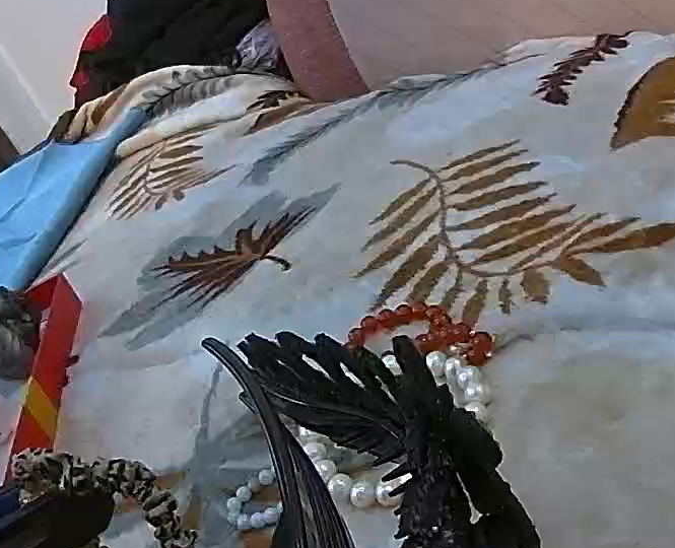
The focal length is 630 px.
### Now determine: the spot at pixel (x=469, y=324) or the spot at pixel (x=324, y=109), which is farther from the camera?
The spot at pixel (x=324, y=109) is farther.

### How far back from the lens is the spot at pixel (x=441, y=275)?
It's about 28.4 cm away.

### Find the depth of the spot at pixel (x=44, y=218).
Around 61.6 cm.

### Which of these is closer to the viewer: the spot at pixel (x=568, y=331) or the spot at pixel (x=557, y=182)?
Closer: the spot at pixel (x=568, y=331)

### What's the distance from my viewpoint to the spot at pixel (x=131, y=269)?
Maybe 44.7 cm.

